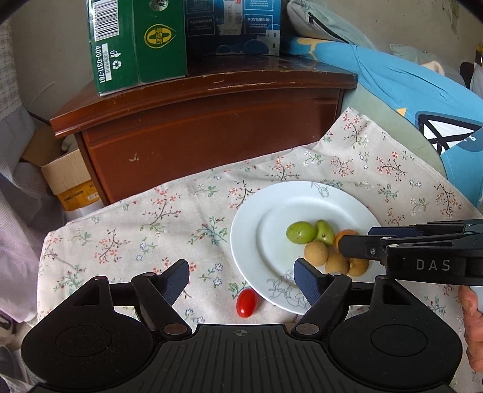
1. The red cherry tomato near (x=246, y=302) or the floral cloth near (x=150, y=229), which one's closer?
The red cherry tomato is closer to the camera.
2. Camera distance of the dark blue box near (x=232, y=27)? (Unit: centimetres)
Looks like 39.1 cm.
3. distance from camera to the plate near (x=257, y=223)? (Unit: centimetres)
I'd estimate 28.7 cm.
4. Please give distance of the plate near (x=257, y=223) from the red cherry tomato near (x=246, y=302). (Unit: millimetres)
~109 mm
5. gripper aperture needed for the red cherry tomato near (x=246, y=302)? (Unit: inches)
Just about 0.8 in.
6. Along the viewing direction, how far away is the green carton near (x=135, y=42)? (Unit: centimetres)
That's 18.0 cm.
